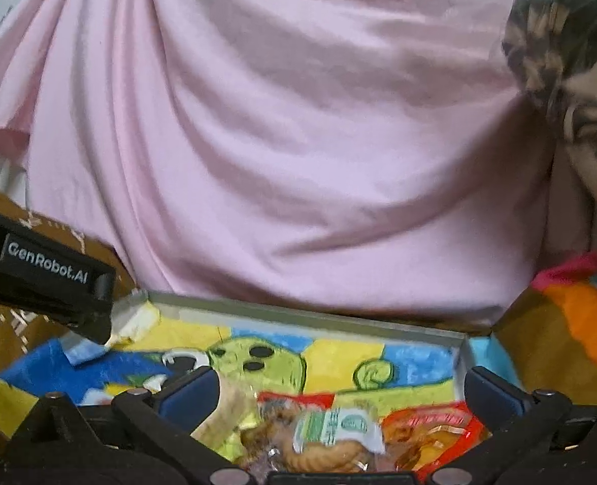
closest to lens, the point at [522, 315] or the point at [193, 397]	The point at [193, 397].
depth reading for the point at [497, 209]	17 inches.
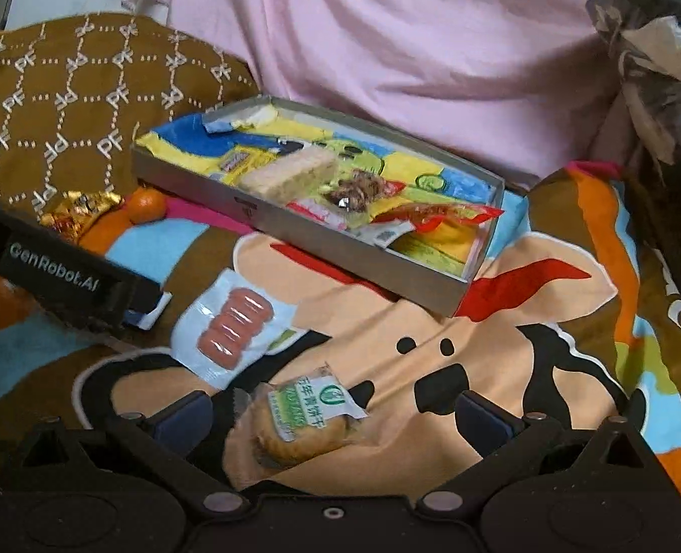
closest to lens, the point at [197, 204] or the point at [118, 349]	The point at [118, 349].
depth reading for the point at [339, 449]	7 inches.
